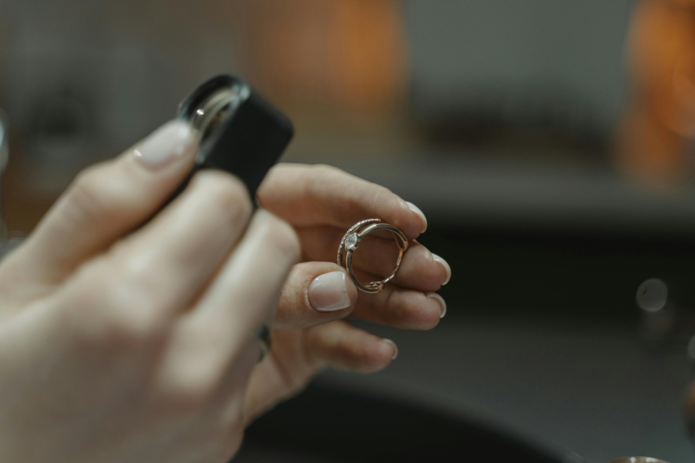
- Of the two, the loupe lens located at (213, 105) and the diamond ring located at (354, 242), which one is farther back? Answer in JSON.
- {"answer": "diamond ring"}
- If I drew a straight line from the diamond ring located at (354, 242) to the jeweler's loupe located at (236, 128), how long would it be (centimeters)? Answer in JSON.
- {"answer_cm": 7}
- Would the spot at pixel (146, 183) be more than 20cm from the camera in this shot? Answer in JSON.
- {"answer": false}
- Compute the depth of the spot at pixel (7, 286) in camera coordinates. (in centimeters) Answer in JSON.
- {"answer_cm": 17}
- How far from the camera would you say the jeweler's loupe located at (236, 128) is (centimeters)? Answer in JSON.
- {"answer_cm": 18}
- how far is it the spot at pixel (214, 322) to the spot at pixel (7, 286)
(in centimeters) Answer in JSON.
- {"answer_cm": 5}
